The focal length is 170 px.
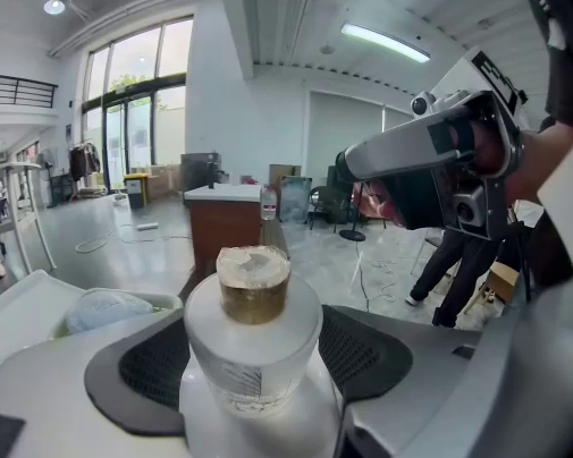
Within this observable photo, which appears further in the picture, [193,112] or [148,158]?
[148,158]

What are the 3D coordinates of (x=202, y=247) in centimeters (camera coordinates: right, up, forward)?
(-49.5, -11.6, 93.8)

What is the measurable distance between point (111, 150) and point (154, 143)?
1433 mm

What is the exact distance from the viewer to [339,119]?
10.064 ft

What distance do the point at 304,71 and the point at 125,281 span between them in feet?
13.114

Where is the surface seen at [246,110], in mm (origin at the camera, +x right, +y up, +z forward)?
(-669, 2205, 2727)

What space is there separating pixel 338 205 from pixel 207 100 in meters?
3.157

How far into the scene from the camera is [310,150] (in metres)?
3.185

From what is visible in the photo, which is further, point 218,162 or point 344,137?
point 344,137

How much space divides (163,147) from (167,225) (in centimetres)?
253.8

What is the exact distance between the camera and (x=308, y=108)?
287.3 centimetres

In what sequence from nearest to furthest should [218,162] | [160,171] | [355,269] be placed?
[355,269] < [218,162] < [160,171]

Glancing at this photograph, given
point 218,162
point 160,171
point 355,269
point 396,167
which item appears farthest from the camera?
point 160,171

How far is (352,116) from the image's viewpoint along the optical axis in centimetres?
307.4

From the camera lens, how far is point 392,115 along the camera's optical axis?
124.13 inches

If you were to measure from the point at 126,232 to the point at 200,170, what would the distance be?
4.565ft

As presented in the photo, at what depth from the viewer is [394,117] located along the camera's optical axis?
10.406 ft

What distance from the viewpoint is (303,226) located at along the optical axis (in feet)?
9.623

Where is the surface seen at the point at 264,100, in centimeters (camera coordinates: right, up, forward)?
(-32.3, 238.9, 271.0)

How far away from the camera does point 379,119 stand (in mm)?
3163

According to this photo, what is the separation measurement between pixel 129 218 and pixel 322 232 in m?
2.818

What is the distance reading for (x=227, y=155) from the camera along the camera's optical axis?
2.967 meters

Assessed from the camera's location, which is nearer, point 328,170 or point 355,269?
point 355,269
